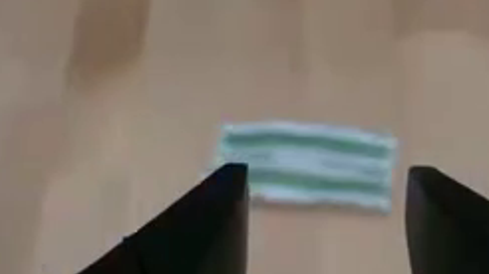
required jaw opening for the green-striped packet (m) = 0.039
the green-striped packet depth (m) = 0.300
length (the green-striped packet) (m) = 0.085
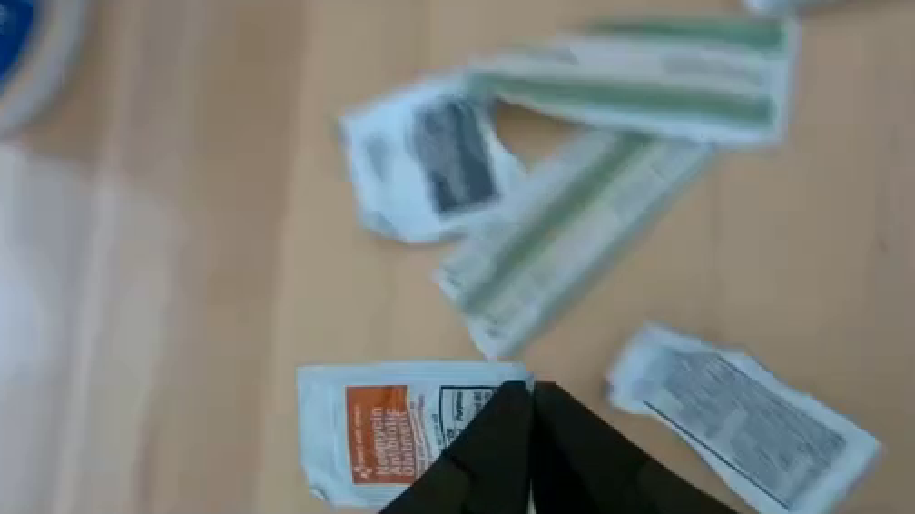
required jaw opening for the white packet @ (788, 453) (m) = 0.027
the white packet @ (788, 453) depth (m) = 0.141
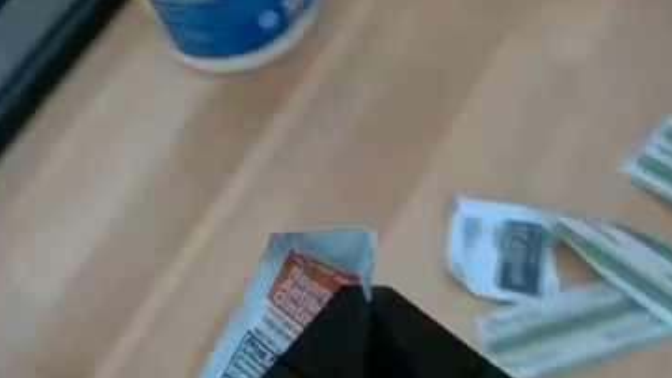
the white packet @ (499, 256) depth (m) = 0.290
